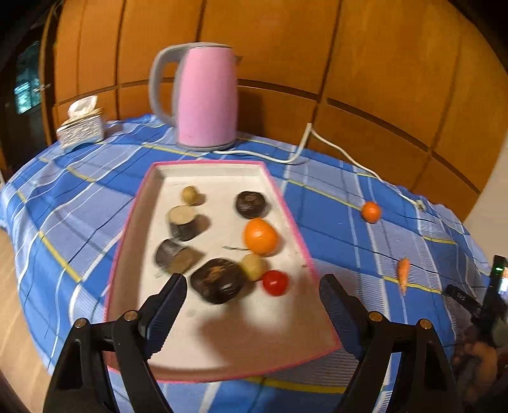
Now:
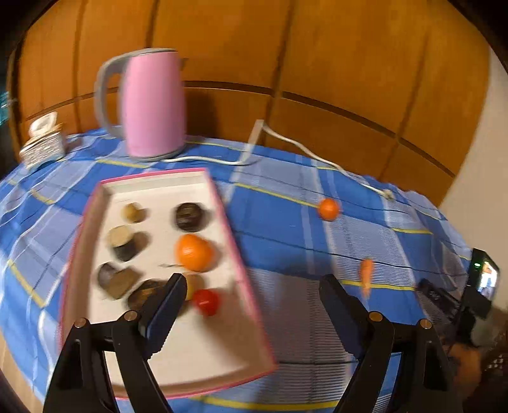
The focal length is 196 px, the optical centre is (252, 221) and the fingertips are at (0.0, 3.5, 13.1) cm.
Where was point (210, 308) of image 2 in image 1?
[278, 288]
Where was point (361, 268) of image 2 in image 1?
[398, 267]
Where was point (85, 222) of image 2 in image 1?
[138, 200]
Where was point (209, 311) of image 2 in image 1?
[276, 291]
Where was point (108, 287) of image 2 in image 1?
[169, 263]
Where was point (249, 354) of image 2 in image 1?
[310, 335]
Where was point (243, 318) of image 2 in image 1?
[307, 300]
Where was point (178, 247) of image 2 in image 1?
[243, 230]
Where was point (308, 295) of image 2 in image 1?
[357, 286]
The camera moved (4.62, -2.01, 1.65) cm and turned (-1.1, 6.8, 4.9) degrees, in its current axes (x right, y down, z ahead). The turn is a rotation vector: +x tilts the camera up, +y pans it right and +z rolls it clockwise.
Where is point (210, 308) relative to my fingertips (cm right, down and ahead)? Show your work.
Same point in image 1: (278, 288)
Lens distortion: too large to triangulate
Estimated depth ≈ 15.6 cm
Right of the camera ≈ -3.7 cm
Down from the camera ≈ 7.6 cm
Offset = (right, down, depth) - fingertips = (-3.7, 7.6, 15.6) - (0.0, 3.5, 13.1) = (-3.7, 4.1, 2.5) cm
Would closing now pinch that exact spot? no
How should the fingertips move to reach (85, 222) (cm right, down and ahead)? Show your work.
Same point in image 1: (138, 200)
Lens distortion: too large to triangulate
Estimated depth ≈ 18.8 cm
Right of the camera ≈ -22.1 cm
Down from the camera ≈ 0.2 cm
Offset = (right, down, depth) - fingertips = (-22.1, 0.2, 18.8) - (0.0, 3.5, 13.1) = (-22.1, -3.3, 5.7) cm
Would closing now pinch that exact spot? no
